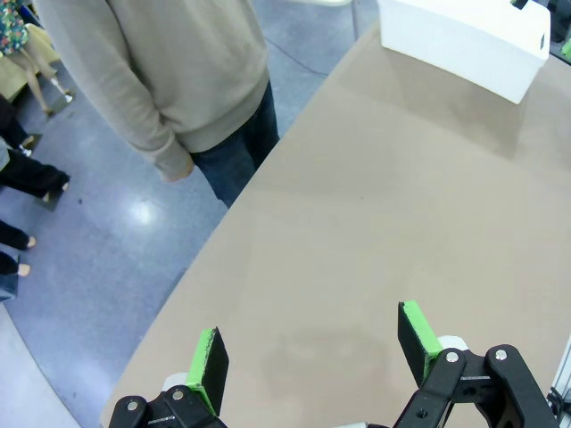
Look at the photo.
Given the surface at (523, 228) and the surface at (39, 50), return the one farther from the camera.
The surface at (39, 50)
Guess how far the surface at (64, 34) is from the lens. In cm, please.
About 30.9cm
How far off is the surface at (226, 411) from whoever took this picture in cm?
About 41.0cm
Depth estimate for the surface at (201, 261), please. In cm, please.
About 50.3cm
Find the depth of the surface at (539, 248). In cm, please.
About 41.4cm
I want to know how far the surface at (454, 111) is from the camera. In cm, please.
About 53.2cm
